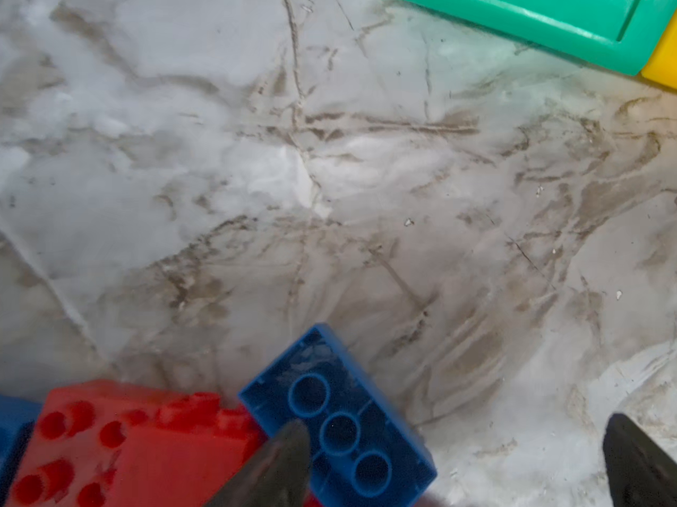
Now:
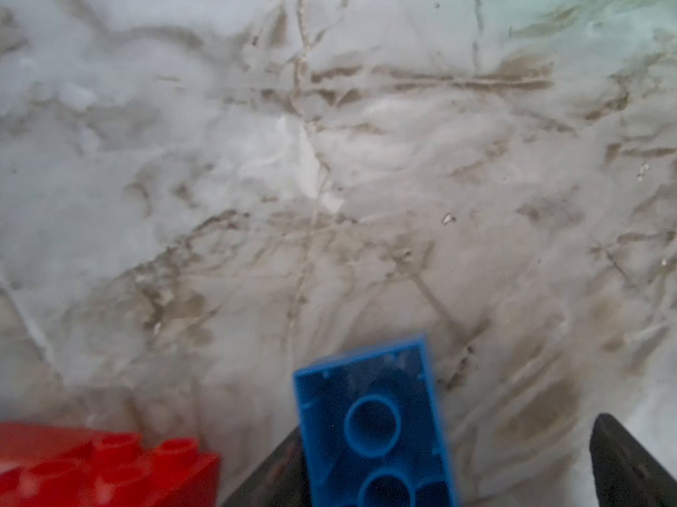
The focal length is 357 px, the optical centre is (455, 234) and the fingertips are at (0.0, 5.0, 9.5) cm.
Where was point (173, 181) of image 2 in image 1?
[194, 193]
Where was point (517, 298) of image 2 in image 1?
[458, 277]
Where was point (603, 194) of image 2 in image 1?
[514, 206]
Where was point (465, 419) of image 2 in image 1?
[422, 362]
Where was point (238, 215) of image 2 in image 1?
[248, 219]
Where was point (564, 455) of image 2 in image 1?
[491, 383]
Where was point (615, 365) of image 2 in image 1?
[524, 320]
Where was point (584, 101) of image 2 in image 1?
[500, 143]
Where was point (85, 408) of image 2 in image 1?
[118, 371]
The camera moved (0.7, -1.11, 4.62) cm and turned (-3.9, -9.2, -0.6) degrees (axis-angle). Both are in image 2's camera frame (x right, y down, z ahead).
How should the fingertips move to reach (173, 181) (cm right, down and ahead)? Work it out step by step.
In image 1: (194, 193)
Lens distortion: small
Corrected for the turn = (194, 193) rotated by (3.9, 9.2, 0.6) degrees = (272, 171)
Shift in x = 272 - 173 = 99 px
Pixels from centre = 272 - 455 = -183 px
Depth = (focal length × move right - pixels from centre × move ahead) / shift = (357 × 0.7 - (-183) × 4.62) / 99 = (249.9 - (-845.46)) / 99 = 1095.36 / 99 = 11.1 cm
Right of the camera = (x - centre x) × depth / focal length = (173 - 455) × 11.1 / 357 = -8.8 cm
Down from the camera = (y - centre y) × depth / focal length = (181 - 234) × 11.1 / 357 = -1.6 cm
Offset = (right, down, depth) - fingertips = (-8.8, -1.6, 11.1) - (0.0, 5.0, 9.5) = (-8.8, -6.6, 1.6) cm
Between the fingers? no
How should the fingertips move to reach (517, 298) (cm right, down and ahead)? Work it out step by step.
In image 1: (458, 277)
Lens distortion: small
Corrected for the turn = (458, 277) rotated by (3.9, 9.2, 0.6) degrees = (515, 253)
Shift in y = 253 - 298 = -45 px
Pixels from centre = 253 - 234 = 19 px
Depth = (focal length × move down - pixels from centre × move ahead) / shift = (357 × (-1.11) - 19 × 4.62) / (-45) = (-396.27 - 87.78) / (-45) = -484.05 / (-45) = 10.8 cm
Right of the camera = (x - centre x) × depth / focal length = (517 - 455) × 10.8 / 357 = 1.9 cm
Down from the camera = (y - centre y) × depth / focal length = (298 - 234) × 10.8 / 357 = 1.9 cm
Offset = (right, down, depth) - fingertips = (1.9, 1.9, 10.8) - (0.0, 5.0, 9.5) = (1.9, -3.1, 1.3) cm
Between the fingers? no
